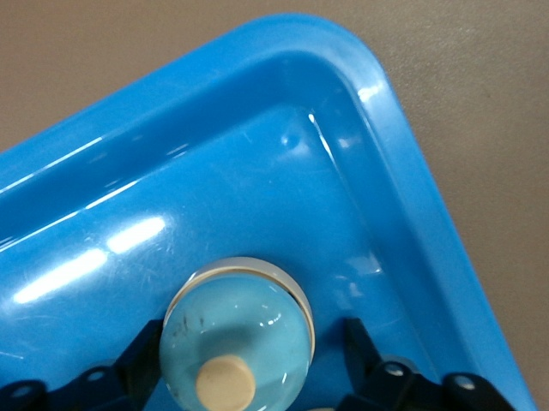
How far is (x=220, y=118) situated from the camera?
130 millimetres

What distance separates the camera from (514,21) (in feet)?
0.451

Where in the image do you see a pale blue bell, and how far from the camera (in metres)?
(238,342), 0.115 metres

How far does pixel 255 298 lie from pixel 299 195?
48mm

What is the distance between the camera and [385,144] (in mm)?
112

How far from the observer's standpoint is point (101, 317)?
15.3 cm

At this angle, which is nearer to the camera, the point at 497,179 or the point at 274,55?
the point at 274,55

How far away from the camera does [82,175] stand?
0.126m

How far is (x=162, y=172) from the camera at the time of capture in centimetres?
14.4

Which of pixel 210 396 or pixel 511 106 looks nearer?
pixel 210 396

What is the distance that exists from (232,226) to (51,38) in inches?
4.47

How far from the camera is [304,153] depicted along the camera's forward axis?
14.2 centimetres

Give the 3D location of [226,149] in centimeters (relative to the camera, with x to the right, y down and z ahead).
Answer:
(-2.1, -2.5, 14.3)

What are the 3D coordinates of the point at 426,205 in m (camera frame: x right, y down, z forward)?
(0.052, 0.000, 0.114)

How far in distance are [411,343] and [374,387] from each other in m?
0.062

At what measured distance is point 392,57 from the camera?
0.460 feet

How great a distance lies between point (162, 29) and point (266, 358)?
0.140 meters
